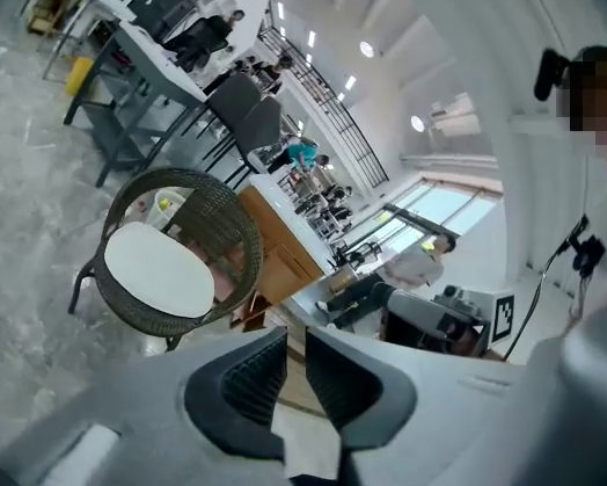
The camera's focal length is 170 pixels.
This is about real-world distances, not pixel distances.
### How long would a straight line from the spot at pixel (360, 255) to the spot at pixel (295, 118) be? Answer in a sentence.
Measured point to point, the spot at pixel (360, 255) and the spot at pixel (295, 118) are 5.79 m apart.

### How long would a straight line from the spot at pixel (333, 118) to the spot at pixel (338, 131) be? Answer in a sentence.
Measured point to point, the spot at pixel (333, 118) and the spot at pixel (338, 131) are 0.52 m apart.

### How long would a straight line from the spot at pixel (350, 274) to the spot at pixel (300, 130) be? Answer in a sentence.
Measured point to point, the spot at pixel (350, 274) and the spot at pixel (300, 130) are 5.94 m apart.

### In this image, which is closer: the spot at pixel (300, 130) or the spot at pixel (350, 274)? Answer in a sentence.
Of the spot at pixel (300, 130) and the spot at pixel (350, 274), the shallower in depth is the spot at pixel (350, 274).

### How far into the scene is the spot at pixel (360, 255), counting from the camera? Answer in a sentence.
The distance from the camera to the spot at pixel (360, 255) comes out to 3.27 m.

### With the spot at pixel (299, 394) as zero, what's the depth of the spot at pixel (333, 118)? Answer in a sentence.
The range offset of the spot at pixel (333, 118) beyond the spot at pixel (299, 394) is 4.59 m.

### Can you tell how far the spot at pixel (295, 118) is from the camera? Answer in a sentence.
The spot at pixel (295, 118) lies at roughly 5.86 m from the camera.

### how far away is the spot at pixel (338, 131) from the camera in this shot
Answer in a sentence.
The distance from the camera to the spot at pixel (338, 131) comes out to 5.79 m.

